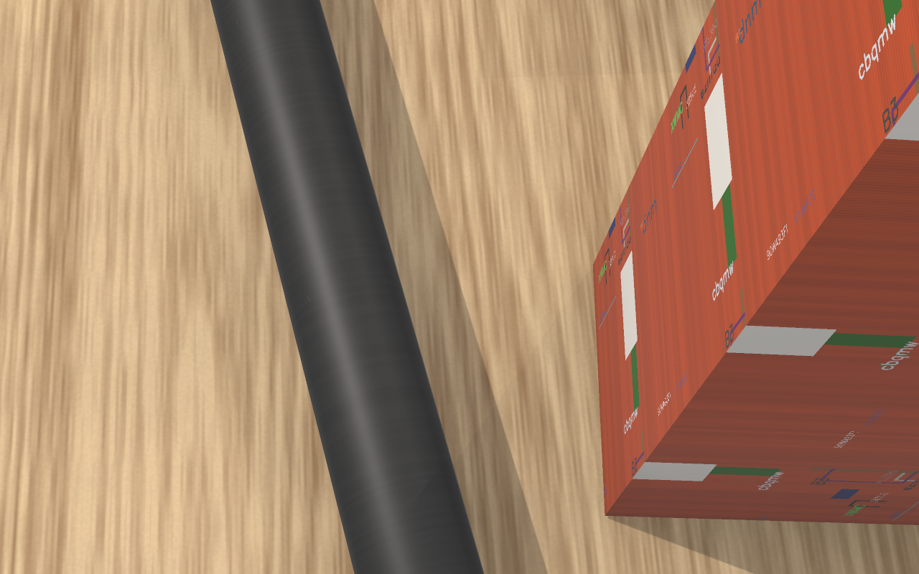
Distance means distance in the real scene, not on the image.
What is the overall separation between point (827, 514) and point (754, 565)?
19 millimetres

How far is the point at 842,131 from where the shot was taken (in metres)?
0.18

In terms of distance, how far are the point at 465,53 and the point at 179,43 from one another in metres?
0.07

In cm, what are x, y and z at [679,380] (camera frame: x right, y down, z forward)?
(3.9, 1.6, 25.7)

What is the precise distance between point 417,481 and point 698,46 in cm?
9.9

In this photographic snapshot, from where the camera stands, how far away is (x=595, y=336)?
331 mm

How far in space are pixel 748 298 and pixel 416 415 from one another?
92mm

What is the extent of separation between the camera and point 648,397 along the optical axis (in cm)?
27.9

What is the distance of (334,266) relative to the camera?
303mm

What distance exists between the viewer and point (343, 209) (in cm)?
30.8

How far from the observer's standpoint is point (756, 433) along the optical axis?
26.5 cm

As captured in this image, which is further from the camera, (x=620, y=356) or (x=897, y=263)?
(x=620, y=356)

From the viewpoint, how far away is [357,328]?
0.976ft

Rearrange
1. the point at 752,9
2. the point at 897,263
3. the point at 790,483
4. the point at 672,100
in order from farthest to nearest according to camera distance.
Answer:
1. the point at 790,483
2. the point at 672,100
3. the point at 752,9
4. the point at 897,263

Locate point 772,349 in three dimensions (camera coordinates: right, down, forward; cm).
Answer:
(4.9, 1.0, 22.9)

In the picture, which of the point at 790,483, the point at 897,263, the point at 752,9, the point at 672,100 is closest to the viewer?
the point at 897,263

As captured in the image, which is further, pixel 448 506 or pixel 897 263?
pixel 448 506

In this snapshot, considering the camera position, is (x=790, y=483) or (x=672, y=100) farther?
(x=790, y=483)

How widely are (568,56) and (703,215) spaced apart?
4.92 inches

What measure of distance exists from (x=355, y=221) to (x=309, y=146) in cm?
2.0

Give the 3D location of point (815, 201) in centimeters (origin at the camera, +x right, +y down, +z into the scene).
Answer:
(4.7, -1.1, 19.3)

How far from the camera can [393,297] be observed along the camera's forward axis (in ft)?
1.00

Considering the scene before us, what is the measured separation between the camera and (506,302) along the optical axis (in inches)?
13.07
